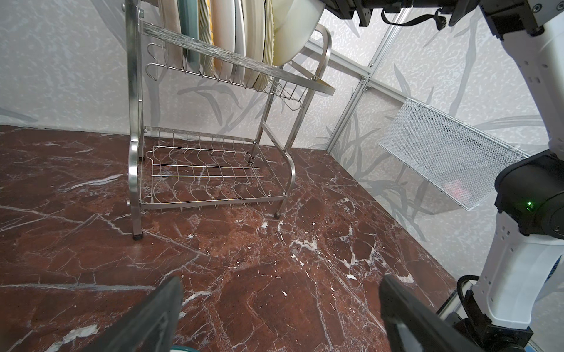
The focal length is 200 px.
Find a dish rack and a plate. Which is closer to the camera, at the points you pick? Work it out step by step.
Dish rack: at (204, 169), depth ≈ 58.0 cm
Plate: at (296, 13), depth ≈ 29.0 cm
Compare the depths: 29.0 < 58.0
Answer: plate
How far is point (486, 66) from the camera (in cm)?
61.5
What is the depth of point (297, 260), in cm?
46.3
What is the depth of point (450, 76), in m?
0.686
